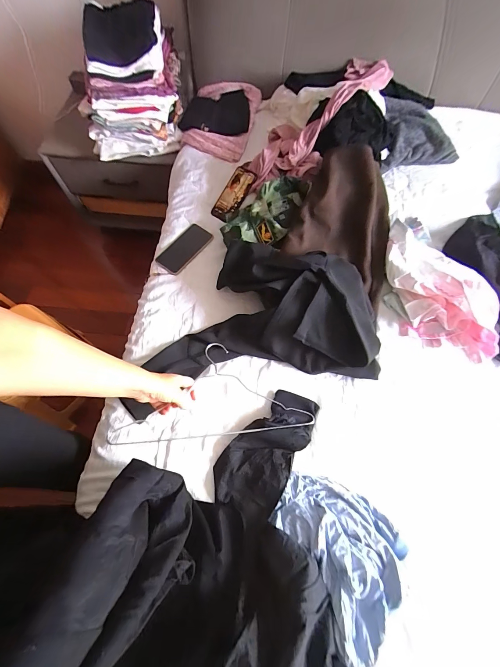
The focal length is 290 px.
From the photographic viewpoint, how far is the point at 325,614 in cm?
47.7

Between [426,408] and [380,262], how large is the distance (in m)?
0.38

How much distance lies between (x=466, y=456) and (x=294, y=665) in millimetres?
485

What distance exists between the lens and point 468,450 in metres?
0.61

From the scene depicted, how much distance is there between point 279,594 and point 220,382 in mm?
370

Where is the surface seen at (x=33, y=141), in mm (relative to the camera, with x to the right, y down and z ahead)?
(-922, -819, 1242)

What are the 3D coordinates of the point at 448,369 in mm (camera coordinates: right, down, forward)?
(463, 85, 682)

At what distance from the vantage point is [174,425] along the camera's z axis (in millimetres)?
623

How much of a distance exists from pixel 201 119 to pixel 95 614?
1.13 metres

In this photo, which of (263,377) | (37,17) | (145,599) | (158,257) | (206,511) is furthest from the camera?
(37,17)

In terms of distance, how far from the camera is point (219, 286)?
0.74 meters

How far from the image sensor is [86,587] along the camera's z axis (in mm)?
272

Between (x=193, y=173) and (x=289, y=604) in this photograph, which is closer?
(x=289, y=604)

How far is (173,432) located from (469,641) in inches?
25.14

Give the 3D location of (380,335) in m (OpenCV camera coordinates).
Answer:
(0.324, 0.004, 0.724)

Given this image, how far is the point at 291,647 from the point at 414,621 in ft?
0.82

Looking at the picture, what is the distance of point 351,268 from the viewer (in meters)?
0.67

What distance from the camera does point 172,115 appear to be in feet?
2.97

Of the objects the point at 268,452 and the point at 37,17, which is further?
the point at 37,17

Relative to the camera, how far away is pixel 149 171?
1.03 meters

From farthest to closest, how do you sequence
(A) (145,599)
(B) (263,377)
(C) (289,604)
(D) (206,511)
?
(B) (263,377)
(D) (206,511)
(C) (289,604)
(A) (145,599)

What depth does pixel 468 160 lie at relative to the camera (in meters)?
0.87

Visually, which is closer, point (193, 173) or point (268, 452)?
point (268, 452)
